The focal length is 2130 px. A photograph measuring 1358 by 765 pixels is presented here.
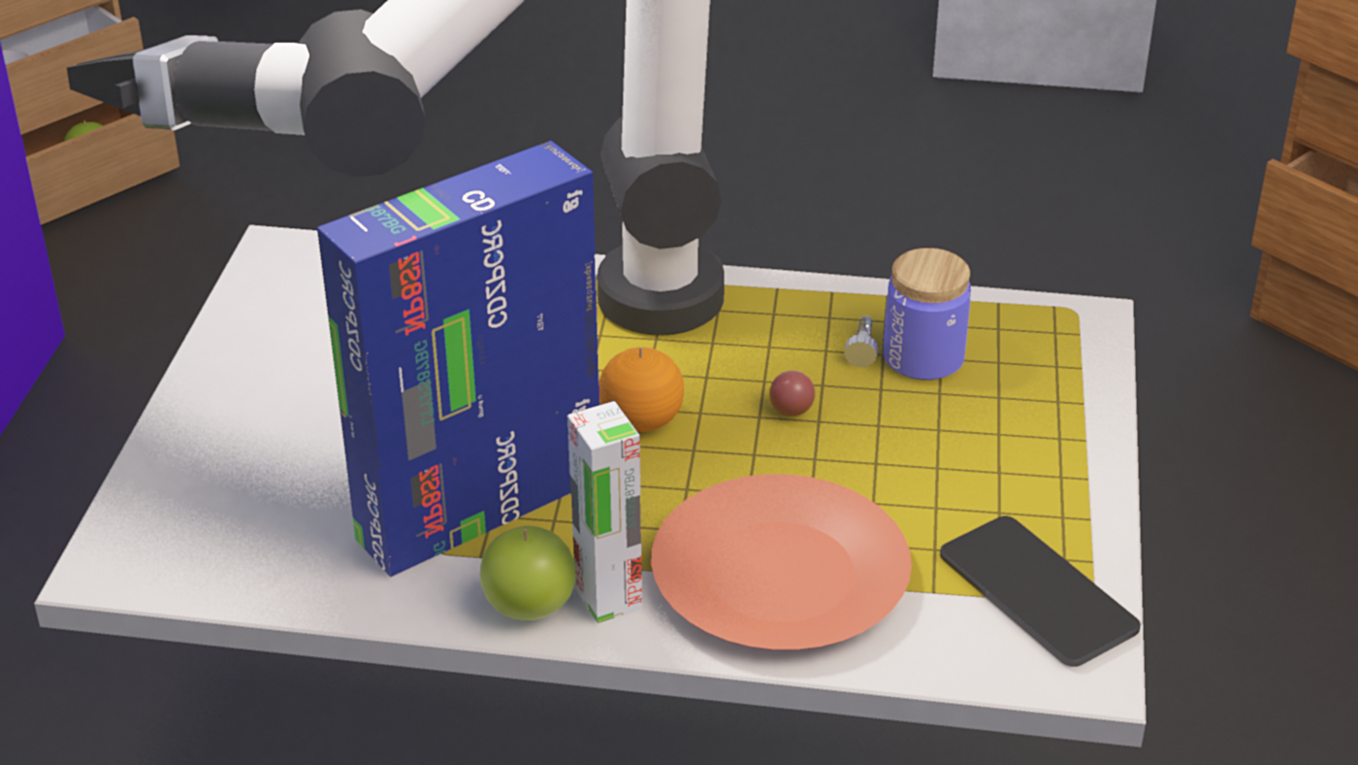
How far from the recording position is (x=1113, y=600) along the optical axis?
64.64 inches

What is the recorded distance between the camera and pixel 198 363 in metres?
1.901

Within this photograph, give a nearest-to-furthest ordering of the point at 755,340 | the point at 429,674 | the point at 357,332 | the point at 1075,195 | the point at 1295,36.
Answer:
the point at 357,332 < the point at 755,340 < the point at 429,674 < the point at 1295,36 < the point at 1075,195

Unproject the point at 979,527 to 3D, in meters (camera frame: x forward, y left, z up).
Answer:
(1.709, -0.241, -0.117)

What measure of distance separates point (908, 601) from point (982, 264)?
66.02 inches

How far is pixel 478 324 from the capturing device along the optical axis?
1595 millimetres

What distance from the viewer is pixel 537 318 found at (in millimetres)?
1630

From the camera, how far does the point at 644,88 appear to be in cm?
180.7

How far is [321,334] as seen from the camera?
1936mm

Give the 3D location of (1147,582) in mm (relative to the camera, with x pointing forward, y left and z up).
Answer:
(2700, -594, -254)

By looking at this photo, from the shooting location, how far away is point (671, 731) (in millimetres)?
2498

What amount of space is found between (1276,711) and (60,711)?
144.3cm

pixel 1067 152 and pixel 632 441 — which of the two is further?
pixel 1067 152

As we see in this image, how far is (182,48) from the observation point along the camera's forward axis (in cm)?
165.2

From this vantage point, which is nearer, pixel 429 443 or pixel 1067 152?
pixel 429 443

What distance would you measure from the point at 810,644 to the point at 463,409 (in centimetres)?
31.9

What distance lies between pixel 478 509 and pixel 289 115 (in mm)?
344
